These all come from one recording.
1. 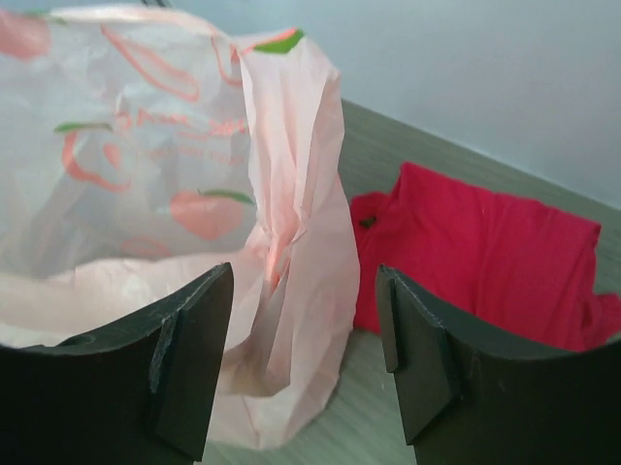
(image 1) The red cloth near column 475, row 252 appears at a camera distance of 0.34 m.
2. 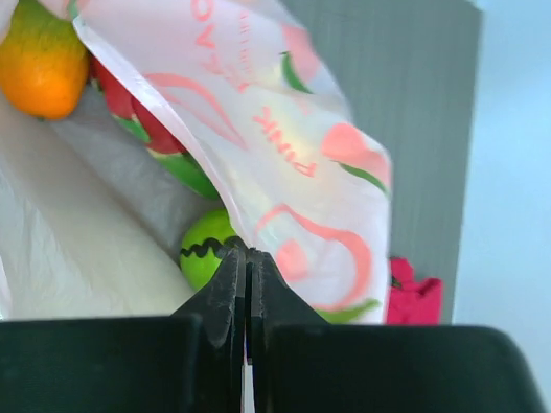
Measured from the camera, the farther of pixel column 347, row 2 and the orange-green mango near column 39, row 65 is pixel column 347, row 2.
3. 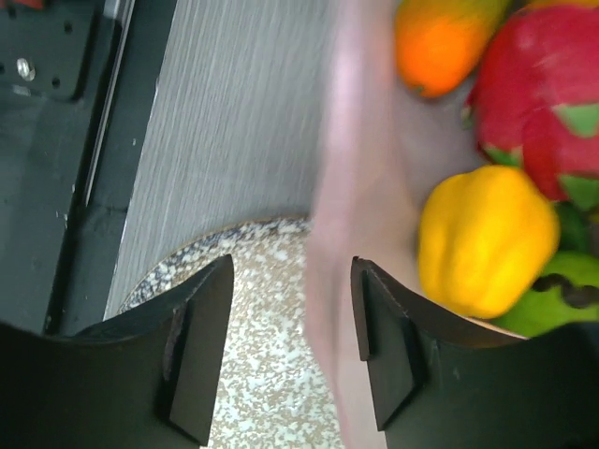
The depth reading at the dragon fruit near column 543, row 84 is 0.18 m.
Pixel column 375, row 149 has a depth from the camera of 0.27 m.
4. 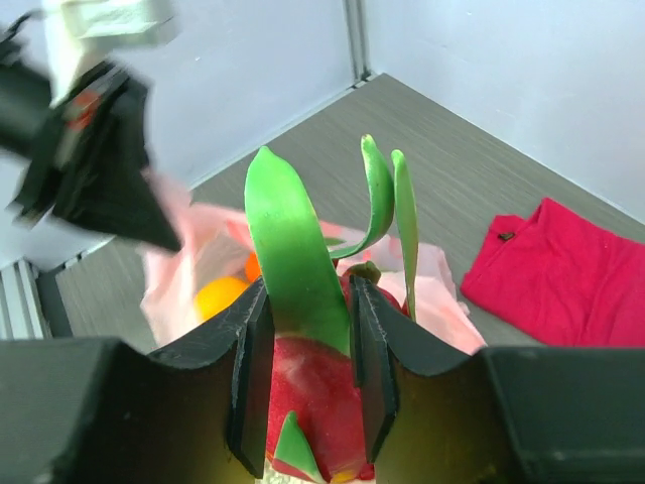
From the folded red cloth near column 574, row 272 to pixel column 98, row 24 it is 0.51 m.
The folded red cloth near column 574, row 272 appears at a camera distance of 0.46 m.
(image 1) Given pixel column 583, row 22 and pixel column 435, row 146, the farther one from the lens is pixel column 435, row 146.
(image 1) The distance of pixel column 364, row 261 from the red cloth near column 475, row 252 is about 0.10 m.
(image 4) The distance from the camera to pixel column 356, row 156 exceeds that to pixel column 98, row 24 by 0.48 m.
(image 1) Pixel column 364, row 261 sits 0.38 m from the camera.
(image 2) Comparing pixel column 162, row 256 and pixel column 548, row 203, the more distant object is pixel column 548, row 203.
